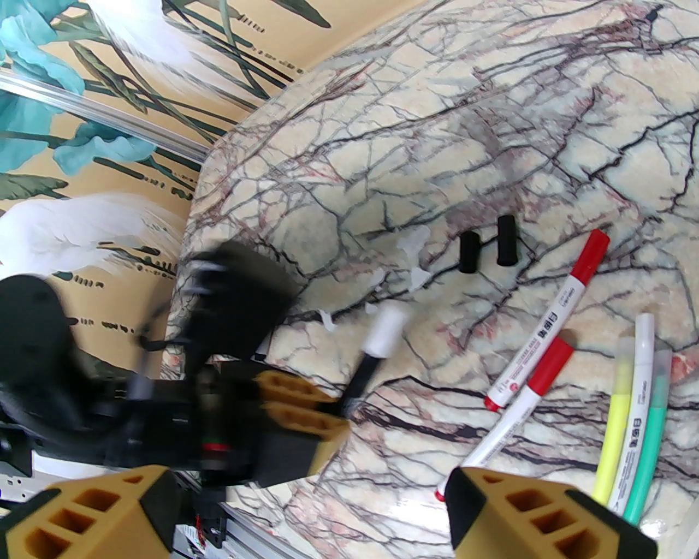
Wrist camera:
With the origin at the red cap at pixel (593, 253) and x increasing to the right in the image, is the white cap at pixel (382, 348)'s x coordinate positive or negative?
negative
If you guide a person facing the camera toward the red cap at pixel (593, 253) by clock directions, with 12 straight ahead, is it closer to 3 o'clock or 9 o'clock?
9 o'clock
